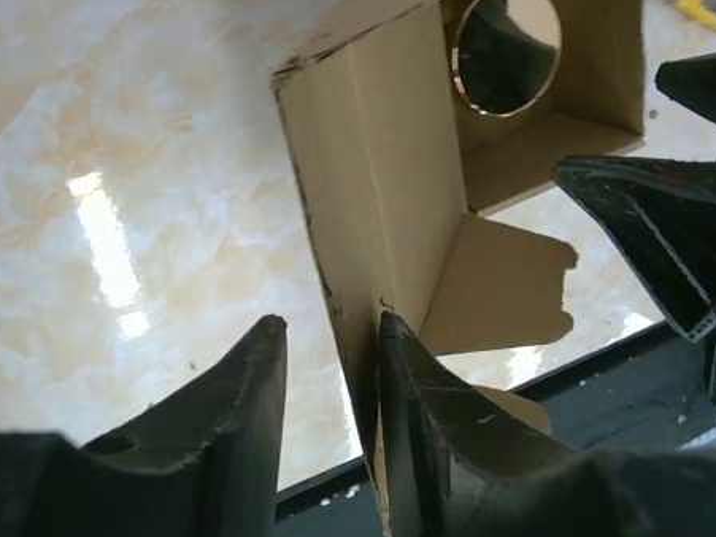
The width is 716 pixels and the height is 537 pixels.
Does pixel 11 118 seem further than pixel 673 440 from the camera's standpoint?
No

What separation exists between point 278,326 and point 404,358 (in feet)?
0.114

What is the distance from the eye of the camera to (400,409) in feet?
0.316

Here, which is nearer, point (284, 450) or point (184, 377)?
point (184, 377)

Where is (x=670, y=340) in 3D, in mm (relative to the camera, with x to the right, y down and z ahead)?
(237, 55, 482)

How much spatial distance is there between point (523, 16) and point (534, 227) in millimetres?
145

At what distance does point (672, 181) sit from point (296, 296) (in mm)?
183

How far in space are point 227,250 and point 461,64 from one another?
13.3 cm

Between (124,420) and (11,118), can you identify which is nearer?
(11,118)

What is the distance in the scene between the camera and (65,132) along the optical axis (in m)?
0.240

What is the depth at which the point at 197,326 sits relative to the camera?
0.298 m

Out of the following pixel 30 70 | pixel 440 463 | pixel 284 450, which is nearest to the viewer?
pixel 440 463

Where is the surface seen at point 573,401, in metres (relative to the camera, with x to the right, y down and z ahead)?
(0.154, 0.094, 0.453)

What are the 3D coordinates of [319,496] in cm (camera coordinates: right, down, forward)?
(-2.3, 13.7, 37.7)

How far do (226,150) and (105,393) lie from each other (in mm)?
128

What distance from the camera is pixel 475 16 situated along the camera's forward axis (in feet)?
0.826

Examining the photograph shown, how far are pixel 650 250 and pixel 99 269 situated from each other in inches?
8.73

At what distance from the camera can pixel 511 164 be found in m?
0.303

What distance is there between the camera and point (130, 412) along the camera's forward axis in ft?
0.980

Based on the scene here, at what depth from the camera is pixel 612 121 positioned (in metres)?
0.313

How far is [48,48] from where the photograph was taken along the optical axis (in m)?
0.226

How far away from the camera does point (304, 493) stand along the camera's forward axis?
37.2cm

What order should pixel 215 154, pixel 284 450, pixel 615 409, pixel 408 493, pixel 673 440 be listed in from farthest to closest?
pixel 673 440, pixel 615 409, pixel 284 450, pixel 215 154, pixel 408 493
